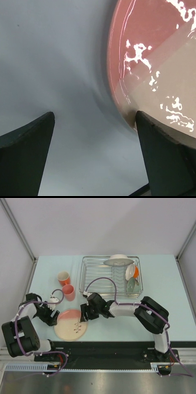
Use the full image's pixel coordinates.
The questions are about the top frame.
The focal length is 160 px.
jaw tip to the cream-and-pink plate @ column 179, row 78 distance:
0.082 m
